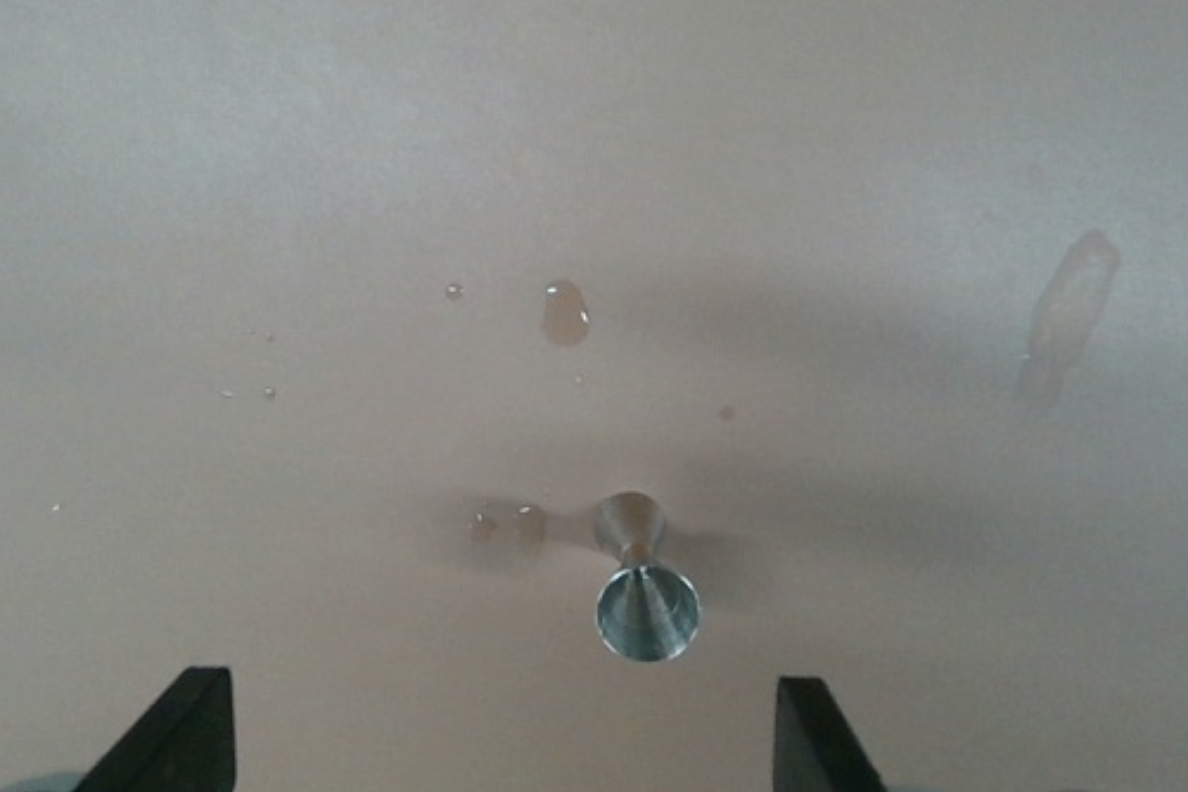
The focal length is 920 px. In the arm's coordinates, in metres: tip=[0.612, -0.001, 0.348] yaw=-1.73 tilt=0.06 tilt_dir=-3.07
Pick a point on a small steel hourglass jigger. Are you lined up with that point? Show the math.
Small steel hourglass jigger: at (646, 605)
Spot straight below the gripper: (535, 393)
Error right in the picture ≈ 0.051 m
Error up in the picture ≈ -0.087 m
Picture right, in the arm's axes = (cos(yaw), sin(yaw)) = (cos(-1.73), sin(-1.73)) = (-0.159, -0.987)
Picture up, in the arm's axes = (-sin(yaw), cos(yaw)) = (0.987, -0.159)
Move = error right × picture right + error up × picture up = 0.051 × (-0.159, -0.987) + (-0.087) × (0.987, -0.159) = (-0.094, -0.037) m
Target = tip + move = (0.612, -0.001) + (-0.094, -0.037) = (0.518, -0.038) m
Length of the move = √((-0.094)² + (-0.037)²) = 0.101 m
Lined up (within 0.02 m)? 0.101 ≥ 0.02, so no
